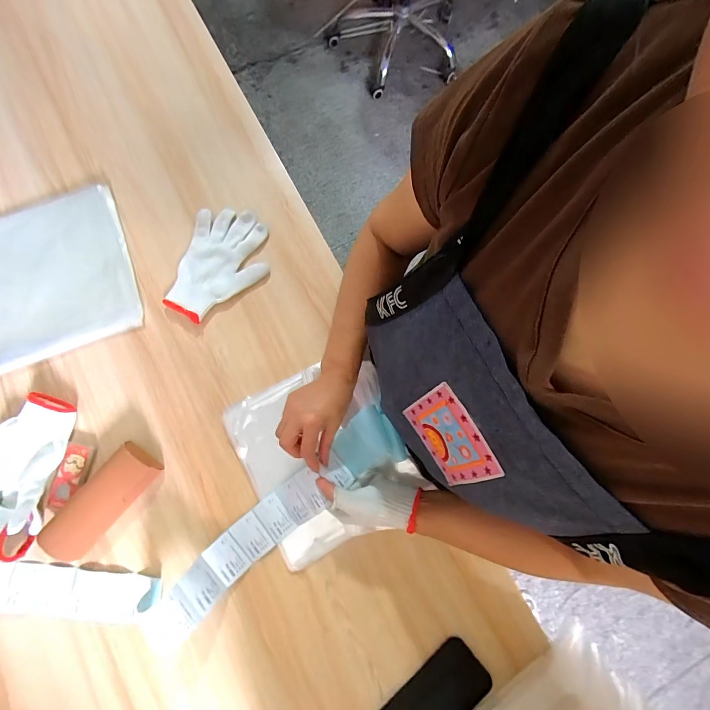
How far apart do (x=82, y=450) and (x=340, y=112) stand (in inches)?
67.38

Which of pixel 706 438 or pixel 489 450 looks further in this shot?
pixel 489 450

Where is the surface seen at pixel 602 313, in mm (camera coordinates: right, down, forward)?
(136, -23, 189)

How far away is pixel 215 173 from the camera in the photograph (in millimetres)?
615

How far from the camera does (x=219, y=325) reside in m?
0.541

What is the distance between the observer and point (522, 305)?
0.210 metres

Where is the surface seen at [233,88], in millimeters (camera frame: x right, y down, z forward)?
(-222, -485, 627)

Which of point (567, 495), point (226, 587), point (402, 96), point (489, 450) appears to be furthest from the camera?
point (402, 96)

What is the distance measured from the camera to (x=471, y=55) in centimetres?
176.6

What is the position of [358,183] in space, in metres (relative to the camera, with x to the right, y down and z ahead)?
(0.014, -0.776, 1.557)

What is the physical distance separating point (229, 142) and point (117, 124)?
196mm

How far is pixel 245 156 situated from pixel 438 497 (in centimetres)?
64.5

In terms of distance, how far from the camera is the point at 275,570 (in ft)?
1.576

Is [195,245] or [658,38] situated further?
[195,245]

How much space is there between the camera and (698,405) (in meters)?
0.169

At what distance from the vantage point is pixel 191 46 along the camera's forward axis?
2.054 ft

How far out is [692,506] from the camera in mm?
175

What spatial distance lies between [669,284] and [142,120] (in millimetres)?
788

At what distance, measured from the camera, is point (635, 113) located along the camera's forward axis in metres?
0.160

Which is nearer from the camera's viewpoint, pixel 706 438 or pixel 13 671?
pixel 706 438

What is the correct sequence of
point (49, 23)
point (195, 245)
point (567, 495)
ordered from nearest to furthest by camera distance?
point (567, 495) → point (195, 245) → point (49, 23)

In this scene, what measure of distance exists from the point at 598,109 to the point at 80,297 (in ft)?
2.291

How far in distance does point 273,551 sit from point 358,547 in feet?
0.394
